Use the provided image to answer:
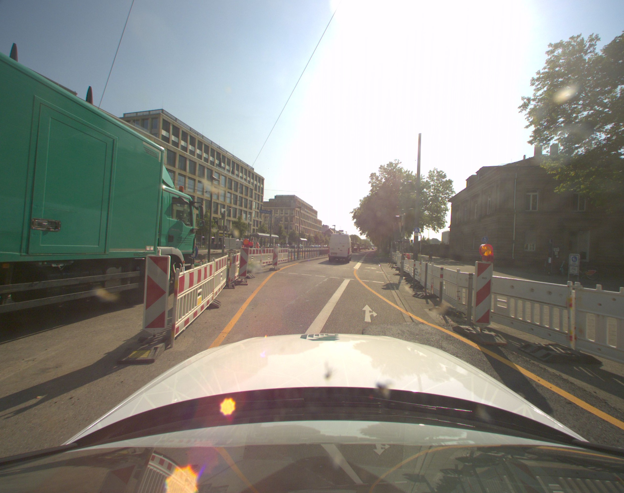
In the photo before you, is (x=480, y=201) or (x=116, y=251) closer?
(x=116, y=251)

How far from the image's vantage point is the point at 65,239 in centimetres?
360

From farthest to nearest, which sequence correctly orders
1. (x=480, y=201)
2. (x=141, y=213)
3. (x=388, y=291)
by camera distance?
1. (x=480, y=201)
2. (x=388, y=291)
3. (x=141, y=213)

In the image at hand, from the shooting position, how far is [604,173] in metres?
15.0

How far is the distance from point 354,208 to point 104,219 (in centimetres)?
4591

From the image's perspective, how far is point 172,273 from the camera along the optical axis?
11.5ft

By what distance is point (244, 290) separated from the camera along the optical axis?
731 centimetres

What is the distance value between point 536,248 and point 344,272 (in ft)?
71.6

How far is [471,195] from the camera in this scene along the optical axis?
30.8 m

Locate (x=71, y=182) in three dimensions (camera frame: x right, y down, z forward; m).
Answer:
(-3.80, -0.95, 3.62)

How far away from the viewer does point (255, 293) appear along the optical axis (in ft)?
22.5

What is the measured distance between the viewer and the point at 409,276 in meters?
12.0

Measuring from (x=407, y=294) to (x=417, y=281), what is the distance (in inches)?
96.1

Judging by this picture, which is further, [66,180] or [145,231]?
[145,231]

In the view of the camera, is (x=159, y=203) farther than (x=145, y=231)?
Yes

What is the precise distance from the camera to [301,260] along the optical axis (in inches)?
767

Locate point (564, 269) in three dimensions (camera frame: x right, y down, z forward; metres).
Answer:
(18.74, 1.84, 17.64)

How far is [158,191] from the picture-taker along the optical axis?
534cm

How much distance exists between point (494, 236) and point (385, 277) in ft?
62.4

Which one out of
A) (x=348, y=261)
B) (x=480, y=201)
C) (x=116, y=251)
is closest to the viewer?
(x=116, y=251)

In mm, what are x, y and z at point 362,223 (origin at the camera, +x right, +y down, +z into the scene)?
(8542, -3966, 43243)

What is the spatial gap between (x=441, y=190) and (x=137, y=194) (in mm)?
44969

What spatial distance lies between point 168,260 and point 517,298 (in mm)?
5988
